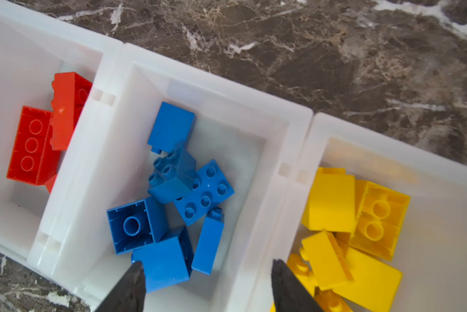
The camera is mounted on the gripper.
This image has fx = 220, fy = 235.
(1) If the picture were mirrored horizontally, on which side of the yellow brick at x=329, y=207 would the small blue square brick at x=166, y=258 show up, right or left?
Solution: right
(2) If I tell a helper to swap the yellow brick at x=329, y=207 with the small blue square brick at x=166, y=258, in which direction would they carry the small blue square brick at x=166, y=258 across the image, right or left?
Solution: right
